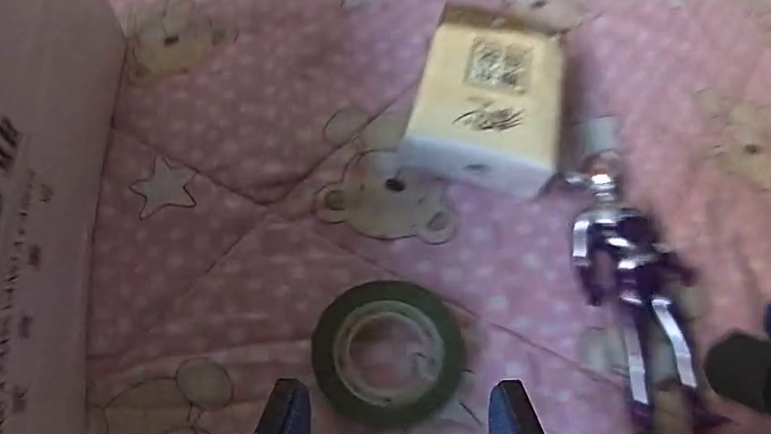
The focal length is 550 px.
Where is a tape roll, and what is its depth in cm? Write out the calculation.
Location: (433, 352)
Opposite edges: (312, 354), (464, 354)
Span in the image = 464 - 312 = 152 px
Real span ≈ 4.9 cm
Depth = focal length · real span / span in the image = 550 · 4.9 / 152 = 17.7 cm
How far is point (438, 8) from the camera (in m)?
0.24
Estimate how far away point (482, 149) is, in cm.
18.2
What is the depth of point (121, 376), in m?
0.17
